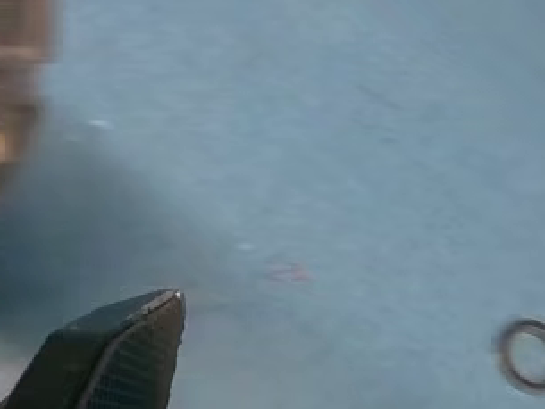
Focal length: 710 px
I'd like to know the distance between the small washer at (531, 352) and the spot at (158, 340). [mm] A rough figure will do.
roughly 163 mm
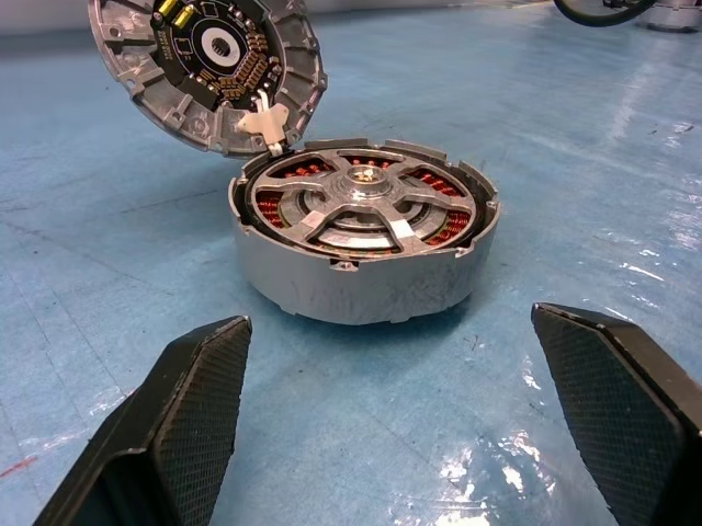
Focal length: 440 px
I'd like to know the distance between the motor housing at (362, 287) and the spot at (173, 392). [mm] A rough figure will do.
roughly 62 mm
